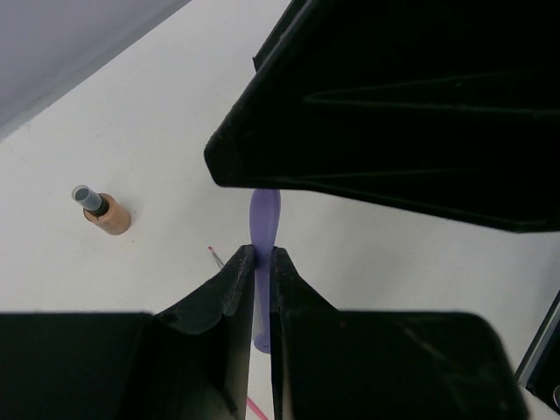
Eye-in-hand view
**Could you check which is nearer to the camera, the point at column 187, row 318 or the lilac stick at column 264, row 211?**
the point at column 187, row 318

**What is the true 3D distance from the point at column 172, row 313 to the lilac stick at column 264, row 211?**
7.6 cm

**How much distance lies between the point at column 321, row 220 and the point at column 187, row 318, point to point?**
38.6 cm

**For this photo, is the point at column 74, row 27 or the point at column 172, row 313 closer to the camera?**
the point at column 172, row 313

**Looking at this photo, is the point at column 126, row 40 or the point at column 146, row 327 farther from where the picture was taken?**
the point at column 126, row 40

